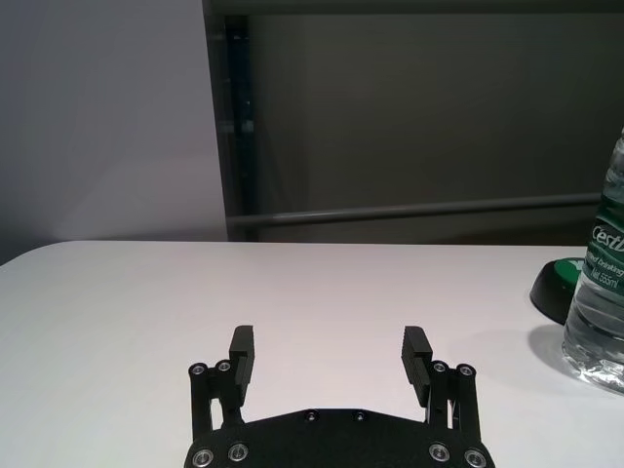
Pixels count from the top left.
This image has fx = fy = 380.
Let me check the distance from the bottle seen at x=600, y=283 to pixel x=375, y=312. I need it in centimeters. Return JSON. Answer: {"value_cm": 16.0}
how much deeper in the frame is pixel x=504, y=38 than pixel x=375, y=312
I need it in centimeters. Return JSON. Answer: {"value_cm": 46.4}
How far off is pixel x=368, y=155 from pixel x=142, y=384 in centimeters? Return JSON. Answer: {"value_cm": 72.2}
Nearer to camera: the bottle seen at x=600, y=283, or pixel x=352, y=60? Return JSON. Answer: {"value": "bottle seen at x=600, y=283"}
